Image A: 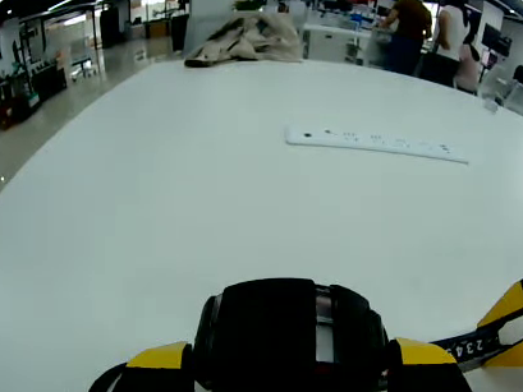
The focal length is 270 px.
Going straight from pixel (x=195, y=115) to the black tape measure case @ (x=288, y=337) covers 0.405 m.
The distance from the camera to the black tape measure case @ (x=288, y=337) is 0.074 m.
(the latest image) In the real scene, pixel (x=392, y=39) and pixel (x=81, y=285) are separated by 2.908 m, point to point.
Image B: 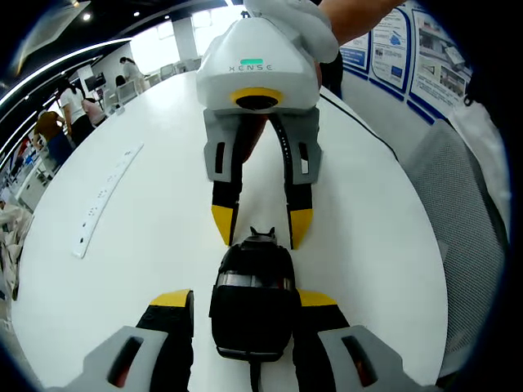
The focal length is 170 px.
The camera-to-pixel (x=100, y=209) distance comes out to 0.226 m.
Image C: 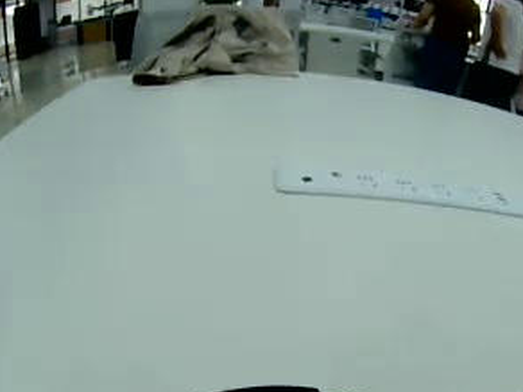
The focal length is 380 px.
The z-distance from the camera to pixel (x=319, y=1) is 5.459 m.
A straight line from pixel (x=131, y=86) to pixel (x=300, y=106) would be 0.364 m long.
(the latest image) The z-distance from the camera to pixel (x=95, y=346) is 0.194 m.
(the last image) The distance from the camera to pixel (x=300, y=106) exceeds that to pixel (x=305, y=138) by 0.128 m.
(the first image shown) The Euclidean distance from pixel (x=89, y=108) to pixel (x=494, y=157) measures 0.837 m.
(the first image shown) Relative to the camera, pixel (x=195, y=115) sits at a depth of 0.420 m.
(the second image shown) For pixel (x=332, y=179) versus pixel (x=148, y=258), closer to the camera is pixel (x=148, y=258).
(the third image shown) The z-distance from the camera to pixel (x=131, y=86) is 0.742 m.
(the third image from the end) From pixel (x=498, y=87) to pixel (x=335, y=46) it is 2.049 m.
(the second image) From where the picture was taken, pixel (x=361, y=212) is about 0.195 m away.
